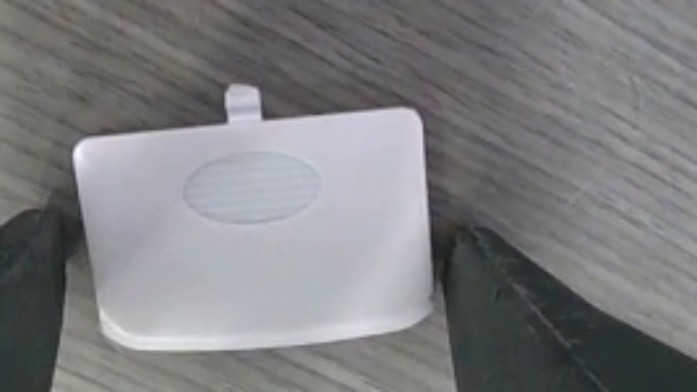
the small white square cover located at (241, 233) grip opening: 5 centimeters.
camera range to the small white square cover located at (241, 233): 14 centimeters.
